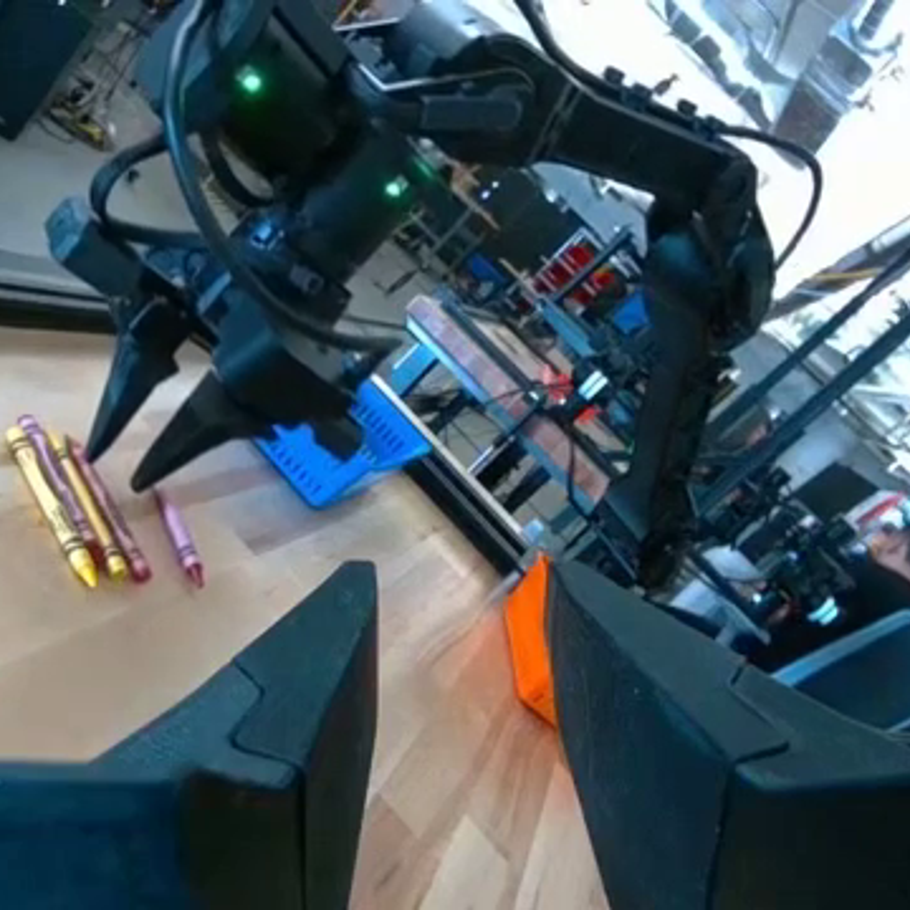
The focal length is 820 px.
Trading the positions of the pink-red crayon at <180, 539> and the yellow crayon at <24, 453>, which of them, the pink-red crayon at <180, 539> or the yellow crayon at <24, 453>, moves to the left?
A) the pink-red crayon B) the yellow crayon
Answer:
A
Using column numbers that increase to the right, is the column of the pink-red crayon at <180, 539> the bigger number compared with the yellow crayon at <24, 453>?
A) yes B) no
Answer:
A
